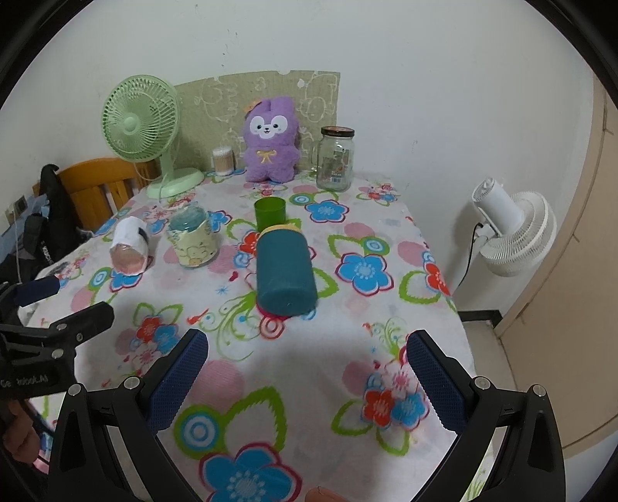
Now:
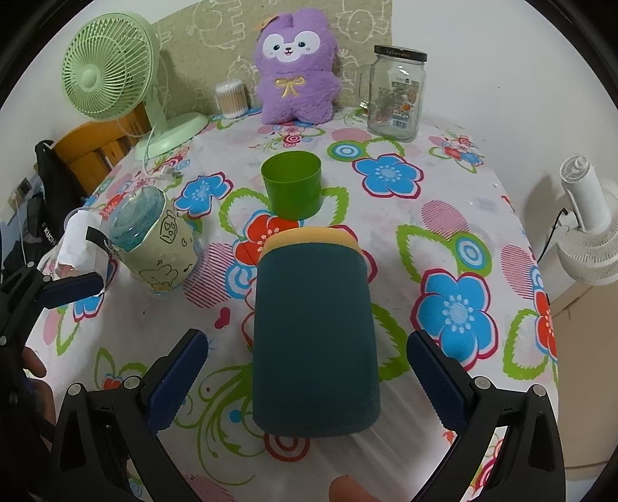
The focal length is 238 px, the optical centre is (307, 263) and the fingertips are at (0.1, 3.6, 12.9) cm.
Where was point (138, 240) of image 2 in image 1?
[191, 229]
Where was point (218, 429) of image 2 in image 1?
[231, 327]
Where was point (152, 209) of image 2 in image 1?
[201, 215]
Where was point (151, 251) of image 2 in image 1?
[198, 236]
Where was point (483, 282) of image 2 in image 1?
[382, 258]
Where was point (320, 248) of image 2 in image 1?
[287, 230]
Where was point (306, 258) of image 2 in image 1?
[281, 233]
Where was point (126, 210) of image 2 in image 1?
[181, 215]
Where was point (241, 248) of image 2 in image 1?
[241, 246]
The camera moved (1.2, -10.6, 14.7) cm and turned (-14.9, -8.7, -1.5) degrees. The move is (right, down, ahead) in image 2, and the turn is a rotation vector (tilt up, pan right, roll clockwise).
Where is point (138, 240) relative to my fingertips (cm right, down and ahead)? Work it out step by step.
Match in image 1: (191, 229)
Lens distortion: too large to triangulate
Estimated depth ≈ 12.7 cm
Right of the camera ≈ -11.0 cm
Down from the camera ≈ -1.5 cm
From the fingertips = (right, down, depth) − fingertips = (-11.0, -1.5, 12.7) − (0.1, 3.6, 12.9) = (-11.1, -5.1, -0.2) cm
Between the fingers? no
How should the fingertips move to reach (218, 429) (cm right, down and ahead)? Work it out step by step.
Match in image 1: (231, 327)
Lens distortion: too large to triangulate
Estimated depth ≈ 11.9 cm
Right of the camera ≈ -5.8 cm
Down from the camera ≈ 10.8 cm
From the fingertips = (right, down, depth) − fingertips = (-5.8, 10.8, 11.9) − (0.1, 3.6, 12.9) = (-5.9, 7.2, -1.0) cm
Between the fingers? no
